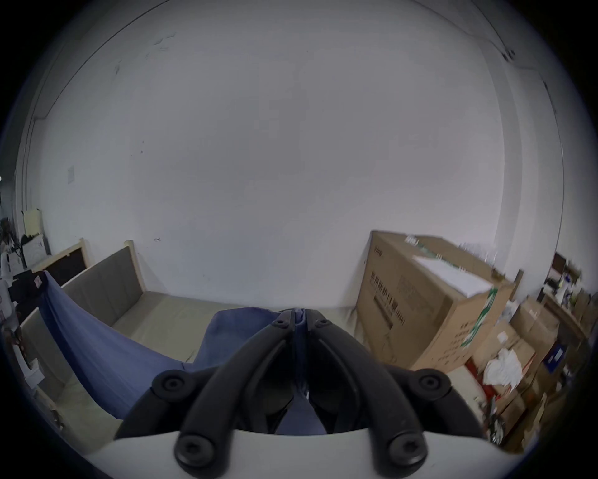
Relative to the camera, point 198,330 sits at a depth of seven hundred forty-six millimetres.
Of point 333,305 and point 381,251, the one in front from the camera's view is point 381,251.
Point 410,265 lies at a distance from point 187,317 of about one thousand one hundred twenty-four millimetres.
Weighing point 410,265 against point 219,267 for camera distance, the nearer is point 410,265.
The direct distance between point 219,267 and point 381,251 works out to eight hundred sixty-four millimetres.
The distance between the lens and point 261,242 is eight hundred ninety-one millimetres.
Going straight from point 261,242 to point 198,330 covers five hundred eighty-one millimetres.
